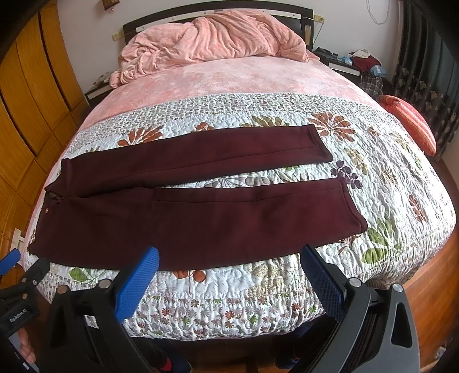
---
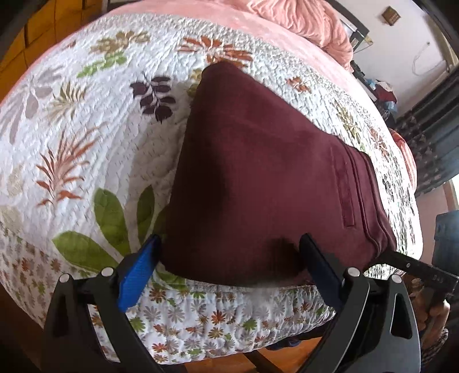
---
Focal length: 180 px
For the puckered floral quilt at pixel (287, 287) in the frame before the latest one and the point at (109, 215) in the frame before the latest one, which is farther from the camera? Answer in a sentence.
Between the puckered floral quilt at pixel (287, 287) in the frame before the latest one and the point at (109, 215) in the frame before the latest one, the object deeper in the scene is the point at (109, 215) in the frame before the latest one.
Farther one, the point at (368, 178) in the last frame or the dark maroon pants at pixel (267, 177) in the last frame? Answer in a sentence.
Of the pair the point at (368, 178) in the last frame and the dark maroon pants at pixel (267, 177) in the last frame, the one farther out is the point at (368, 178) in the last frame.
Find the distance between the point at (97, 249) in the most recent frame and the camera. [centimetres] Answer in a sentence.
Measured from the camera, the point at (97, 249) in the most recent frame is 10.8 centimetres away.
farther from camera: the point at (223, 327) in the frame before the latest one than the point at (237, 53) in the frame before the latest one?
No
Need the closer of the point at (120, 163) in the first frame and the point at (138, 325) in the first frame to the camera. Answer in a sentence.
Measured from the camera, the closer of the point at (120, 163) in the first frame and the point at (138, 325) in the first frame is the point at (138, 325) in the first frame.
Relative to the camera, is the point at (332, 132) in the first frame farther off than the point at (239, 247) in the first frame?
Yes
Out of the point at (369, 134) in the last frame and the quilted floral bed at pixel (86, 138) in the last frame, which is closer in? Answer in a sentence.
The nearer to the camera, of the point at (369, 134) in the last frame and the quilted floral bed at pixel (86, 138) in the last frame, is the quilted floral bed at pixel (86, 138) in the last frame.
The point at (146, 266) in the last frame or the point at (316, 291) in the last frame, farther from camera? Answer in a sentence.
Of the point at (146, 266) in the last frame and the point at (316, 291) in the last frame, the more remote from the camera is the point at (316, 291) in the last frame.
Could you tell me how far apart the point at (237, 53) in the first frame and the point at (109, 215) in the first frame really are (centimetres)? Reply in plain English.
Straight-line distance, the point at (237, 53) in the first frame to the point at (109, 215) in the first frame: 126.2 centimetres.
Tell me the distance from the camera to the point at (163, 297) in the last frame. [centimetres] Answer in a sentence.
The distance between the lens and the point at (163, 297) in the last frame is 11.3 centimetres.
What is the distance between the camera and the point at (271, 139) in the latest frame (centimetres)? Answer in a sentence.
The range from the camera to the point at (271, 139) in the latest frame is 14.5 centimetres.
